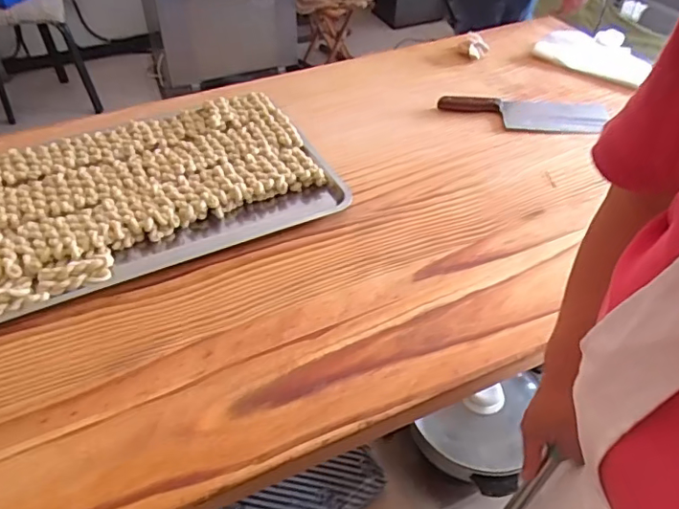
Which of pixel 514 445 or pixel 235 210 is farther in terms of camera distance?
pixel 514 445

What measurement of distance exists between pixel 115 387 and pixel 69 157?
42.2 cm

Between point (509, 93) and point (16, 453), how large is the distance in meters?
0.979

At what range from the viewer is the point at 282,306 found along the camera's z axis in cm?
72.4

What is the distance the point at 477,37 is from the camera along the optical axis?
1.066 metres

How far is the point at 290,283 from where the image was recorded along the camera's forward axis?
2.468 feet

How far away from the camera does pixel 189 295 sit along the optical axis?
0.732 m

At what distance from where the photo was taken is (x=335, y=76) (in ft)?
3.602

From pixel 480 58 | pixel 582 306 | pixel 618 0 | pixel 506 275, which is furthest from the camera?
pixel 618 0

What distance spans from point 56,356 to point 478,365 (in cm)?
51.3

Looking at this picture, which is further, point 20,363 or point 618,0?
point 618,0

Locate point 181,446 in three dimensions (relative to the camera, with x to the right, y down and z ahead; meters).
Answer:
(-0.170, 0.206, 0.575)

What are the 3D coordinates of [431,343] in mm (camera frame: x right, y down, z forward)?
(115, 111, 685)

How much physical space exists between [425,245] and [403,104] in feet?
1.317

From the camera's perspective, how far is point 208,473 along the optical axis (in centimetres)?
56.0

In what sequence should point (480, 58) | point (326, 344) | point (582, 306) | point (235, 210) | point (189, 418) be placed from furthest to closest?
point (480, 58)
point (235, 210)
point (326, 344)
point (189, 418)
point (582, 306)

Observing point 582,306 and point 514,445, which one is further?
point 514,445

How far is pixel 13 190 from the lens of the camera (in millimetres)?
800

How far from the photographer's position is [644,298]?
9.98 inches

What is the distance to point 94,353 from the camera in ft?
2.158

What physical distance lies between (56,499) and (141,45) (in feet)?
5.259

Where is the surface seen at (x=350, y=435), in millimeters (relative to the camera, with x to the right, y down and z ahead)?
(11, 201, 602)

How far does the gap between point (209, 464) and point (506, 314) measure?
1.338 ft
